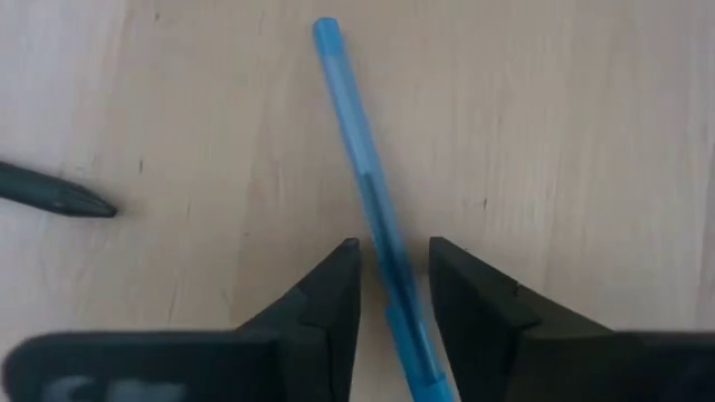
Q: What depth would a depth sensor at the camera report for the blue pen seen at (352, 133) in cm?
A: 9.9 cm
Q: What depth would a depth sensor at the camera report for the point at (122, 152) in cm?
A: 10.1 cm
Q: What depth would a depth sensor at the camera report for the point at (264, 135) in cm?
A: 10.1 cm
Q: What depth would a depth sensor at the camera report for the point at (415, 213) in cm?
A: 10.1 cm
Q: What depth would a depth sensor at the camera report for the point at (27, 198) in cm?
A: 9.5 cm
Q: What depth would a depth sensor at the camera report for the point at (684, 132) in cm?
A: 10.2 cm
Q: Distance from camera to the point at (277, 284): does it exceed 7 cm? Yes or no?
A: Yes
